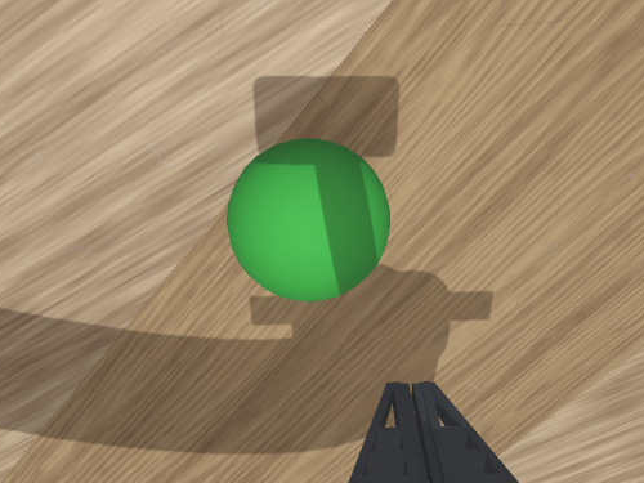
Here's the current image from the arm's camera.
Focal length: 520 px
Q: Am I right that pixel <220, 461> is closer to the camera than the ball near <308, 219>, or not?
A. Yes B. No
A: B. No
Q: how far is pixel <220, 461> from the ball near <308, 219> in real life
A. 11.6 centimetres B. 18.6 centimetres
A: B. 18.6 centimetres
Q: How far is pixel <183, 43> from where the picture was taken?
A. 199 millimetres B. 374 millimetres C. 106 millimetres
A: A. 199 millimetres
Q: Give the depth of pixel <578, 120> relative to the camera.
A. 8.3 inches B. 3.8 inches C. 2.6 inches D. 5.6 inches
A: A. 8.3 inches
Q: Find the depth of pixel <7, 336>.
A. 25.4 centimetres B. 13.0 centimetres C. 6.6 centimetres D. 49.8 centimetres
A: A. 25.4 centimetres
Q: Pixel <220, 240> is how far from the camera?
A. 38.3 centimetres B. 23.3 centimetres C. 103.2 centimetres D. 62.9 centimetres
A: B. 23.3 centimetres
